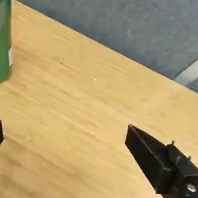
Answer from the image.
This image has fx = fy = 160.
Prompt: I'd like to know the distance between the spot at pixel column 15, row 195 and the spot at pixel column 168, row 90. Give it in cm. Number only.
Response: 42.9

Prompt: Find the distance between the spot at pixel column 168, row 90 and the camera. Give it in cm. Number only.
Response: 47.4

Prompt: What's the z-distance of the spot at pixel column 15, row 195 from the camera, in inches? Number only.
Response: 7.8

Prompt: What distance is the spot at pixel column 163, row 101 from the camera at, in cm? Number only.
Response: 43.9

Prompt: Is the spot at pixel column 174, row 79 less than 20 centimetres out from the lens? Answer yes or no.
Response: no

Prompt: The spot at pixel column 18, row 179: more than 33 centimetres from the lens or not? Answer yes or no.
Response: no

